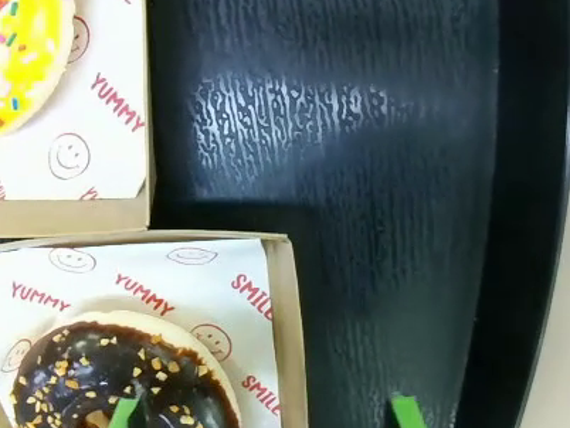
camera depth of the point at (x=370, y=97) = 17.4 centimeters
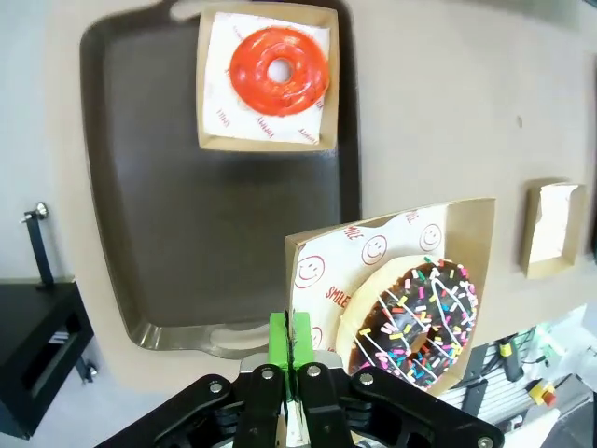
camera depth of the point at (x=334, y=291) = 17.3 centimeters
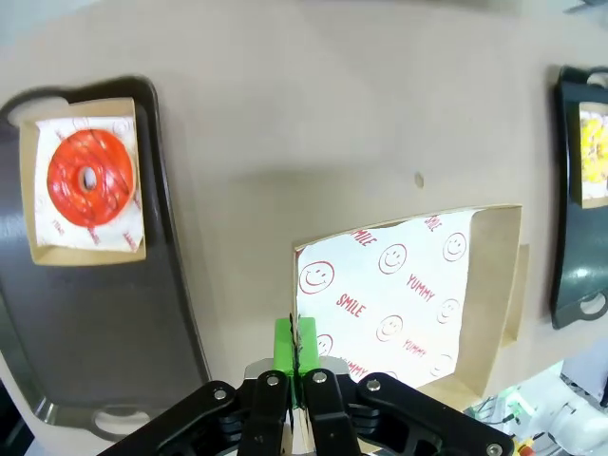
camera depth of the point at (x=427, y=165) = 35.1 centimeters
